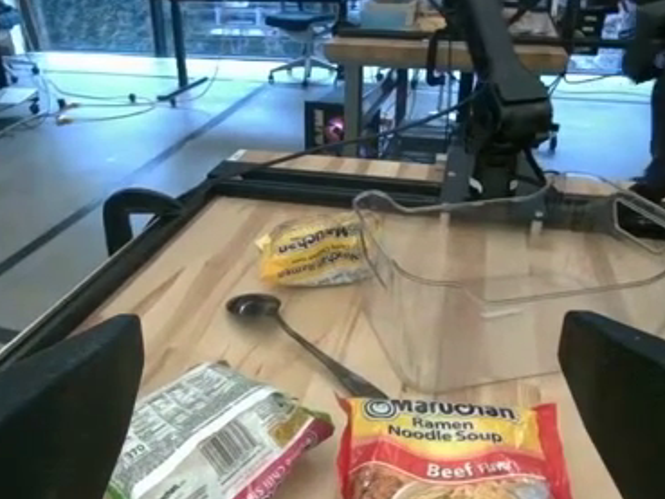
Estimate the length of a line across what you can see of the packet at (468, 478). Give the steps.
Actual span ≈ 13.7 cm
Opposite edges: (341, 478), (566, 478)
Span in the image = 566 - 341 = 225 px
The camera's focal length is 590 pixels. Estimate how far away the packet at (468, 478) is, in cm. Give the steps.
Distance from the camera = focal length · actual span / span in the image = 590 · 13.7 / 225 = 35.9 cm
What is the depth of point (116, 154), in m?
3.562
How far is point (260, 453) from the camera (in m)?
0.361
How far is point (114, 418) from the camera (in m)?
0.093
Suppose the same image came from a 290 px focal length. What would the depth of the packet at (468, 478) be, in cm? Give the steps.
Distance from the camera = focal length · actual span / span in the image = 290 · 13.7 / 225 = 17.7 cm
